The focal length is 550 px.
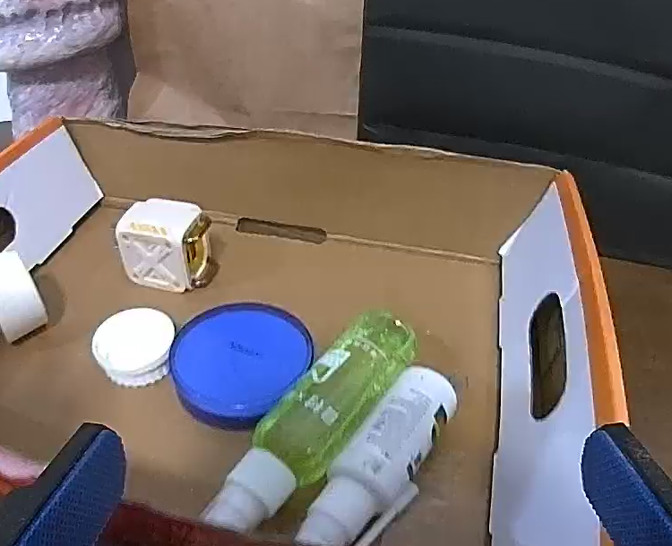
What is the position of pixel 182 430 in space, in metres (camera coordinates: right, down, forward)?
(-0.067, 0.069, 0.226)

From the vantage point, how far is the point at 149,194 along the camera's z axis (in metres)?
0.355

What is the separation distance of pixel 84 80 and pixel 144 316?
0.254m

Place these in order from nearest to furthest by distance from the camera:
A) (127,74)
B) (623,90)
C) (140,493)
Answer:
(140,493), (623,90), (127,74)

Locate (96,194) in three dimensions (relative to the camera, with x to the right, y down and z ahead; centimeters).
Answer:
(-16.8, -5.4, 35.7)

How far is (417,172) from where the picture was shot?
299 millimetres

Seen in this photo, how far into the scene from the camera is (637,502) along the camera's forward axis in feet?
0.264

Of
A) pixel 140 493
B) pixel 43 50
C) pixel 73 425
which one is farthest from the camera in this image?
pixel 43 50

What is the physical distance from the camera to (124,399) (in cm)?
23.8

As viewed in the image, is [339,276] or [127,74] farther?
[127,74]

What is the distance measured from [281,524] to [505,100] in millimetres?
255

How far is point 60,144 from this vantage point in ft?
1.073

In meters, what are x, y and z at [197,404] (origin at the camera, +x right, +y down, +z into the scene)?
(-0.059, 0.055, 0.223)

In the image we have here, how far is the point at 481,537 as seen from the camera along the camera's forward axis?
189mm

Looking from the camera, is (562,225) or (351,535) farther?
(562,225)

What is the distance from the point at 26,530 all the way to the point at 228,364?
168 millimetres

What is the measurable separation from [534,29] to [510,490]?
23.9 cm

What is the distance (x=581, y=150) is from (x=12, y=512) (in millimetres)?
328

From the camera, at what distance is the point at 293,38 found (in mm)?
347

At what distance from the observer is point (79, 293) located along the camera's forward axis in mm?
294

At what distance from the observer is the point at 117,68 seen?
435 mm

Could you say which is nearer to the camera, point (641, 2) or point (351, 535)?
point (351, 535)

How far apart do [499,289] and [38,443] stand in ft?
0.831
